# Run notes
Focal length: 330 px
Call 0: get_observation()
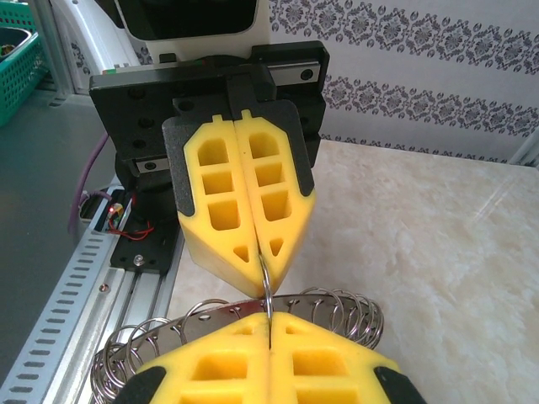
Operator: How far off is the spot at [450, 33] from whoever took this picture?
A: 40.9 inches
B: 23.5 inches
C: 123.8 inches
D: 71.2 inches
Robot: B: 23.5 inches
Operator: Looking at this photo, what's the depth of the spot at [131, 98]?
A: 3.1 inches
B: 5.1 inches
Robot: B: 5.1 inches
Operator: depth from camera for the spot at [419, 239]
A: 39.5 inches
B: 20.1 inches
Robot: B: 20.1 inches
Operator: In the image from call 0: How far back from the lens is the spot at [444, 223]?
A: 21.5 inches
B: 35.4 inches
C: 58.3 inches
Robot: A: 21.5 inches
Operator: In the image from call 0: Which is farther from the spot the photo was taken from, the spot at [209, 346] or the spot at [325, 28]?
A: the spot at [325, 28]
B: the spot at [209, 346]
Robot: A: the spot at [325, 28]
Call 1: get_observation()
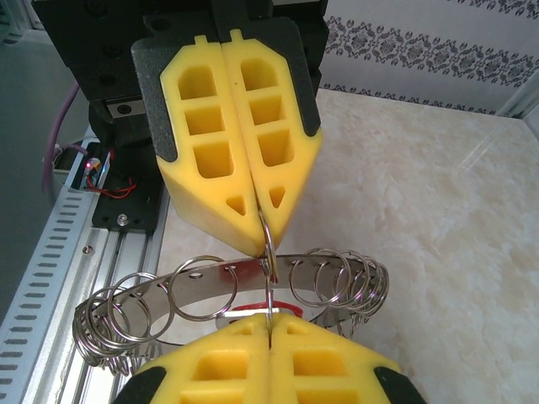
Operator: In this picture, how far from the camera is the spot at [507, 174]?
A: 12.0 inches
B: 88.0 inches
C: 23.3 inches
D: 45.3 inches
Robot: C: 23.3 inches
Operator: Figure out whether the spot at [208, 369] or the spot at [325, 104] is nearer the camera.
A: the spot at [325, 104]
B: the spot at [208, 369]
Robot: B: the spot at [208, 369]
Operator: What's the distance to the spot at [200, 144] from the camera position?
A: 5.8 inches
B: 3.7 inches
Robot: B: 3.7 inches
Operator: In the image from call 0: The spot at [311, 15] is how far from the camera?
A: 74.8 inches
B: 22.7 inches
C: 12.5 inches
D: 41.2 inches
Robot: B: 22.7 inches
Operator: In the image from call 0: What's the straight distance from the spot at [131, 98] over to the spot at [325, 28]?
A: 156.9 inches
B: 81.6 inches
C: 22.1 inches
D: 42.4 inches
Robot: C: 22.1 inches
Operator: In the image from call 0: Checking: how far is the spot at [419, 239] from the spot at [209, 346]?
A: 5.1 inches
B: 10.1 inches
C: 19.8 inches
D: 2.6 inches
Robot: C: 19.8 inches
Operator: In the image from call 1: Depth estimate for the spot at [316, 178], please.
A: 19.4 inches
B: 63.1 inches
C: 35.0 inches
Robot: A: 19.4 inches
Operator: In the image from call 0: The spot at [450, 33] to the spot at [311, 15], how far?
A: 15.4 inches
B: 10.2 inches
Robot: B: 10.2 inches
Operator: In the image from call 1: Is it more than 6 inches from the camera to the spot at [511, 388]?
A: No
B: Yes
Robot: B: Yes
